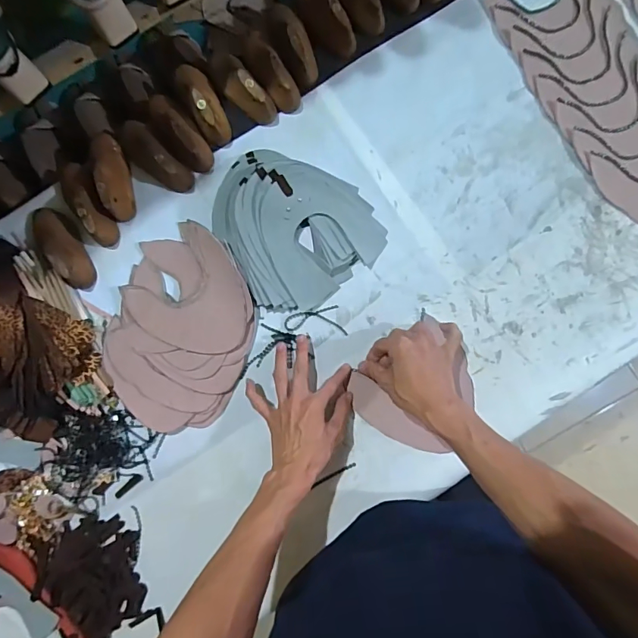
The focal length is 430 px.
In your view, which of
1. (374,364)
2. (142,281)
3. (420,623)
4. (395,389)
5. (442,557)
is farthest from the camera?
(142,281)

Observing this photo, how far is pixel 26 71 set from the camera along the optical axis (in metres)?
0.526

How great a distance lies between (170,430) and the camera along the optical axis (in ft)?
1.989

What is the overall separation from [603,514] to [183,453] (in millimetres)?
492

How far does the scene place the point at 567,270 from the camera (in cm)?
60.3

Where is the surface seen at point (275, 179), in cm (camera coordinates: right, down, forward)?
(-5.6, -18.0, 56.2)

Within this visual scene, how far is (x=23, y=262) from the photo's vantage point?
62.2cm

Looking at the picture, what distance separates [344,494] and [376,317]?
0.244 m

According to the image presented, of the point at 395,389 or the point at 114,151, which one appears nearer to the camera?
the point at 395,389

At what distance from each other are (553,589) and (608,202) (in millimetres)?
527

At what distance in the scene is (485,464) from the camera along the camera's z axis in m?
0.408

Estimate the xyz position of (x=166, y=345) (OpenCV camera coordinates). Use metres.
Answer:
(-0.218, 0.038, 0.619)

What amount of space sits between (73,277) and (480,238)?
0.579 m

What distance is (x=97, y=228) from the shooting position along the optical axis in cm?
61.7

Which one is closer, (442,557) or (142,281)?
(442,557)

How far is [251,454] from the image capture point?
59.1 centimetres

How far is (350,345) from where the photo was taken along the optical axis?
0.611 meters

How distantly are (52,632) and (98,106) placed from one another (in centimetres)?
80.1

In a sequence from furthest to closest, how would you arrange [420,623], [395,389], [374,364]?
[374,364] > [395,389] > [420,623]

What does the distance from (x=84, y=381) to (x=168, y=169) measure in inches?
12.40

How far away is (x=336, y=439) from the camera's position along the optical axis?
1.746ft

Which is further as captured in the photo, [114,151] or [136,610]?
[114,151]

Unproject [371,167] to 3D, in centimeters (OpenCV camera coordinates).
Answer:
(7.7, -22.3, 63.6)
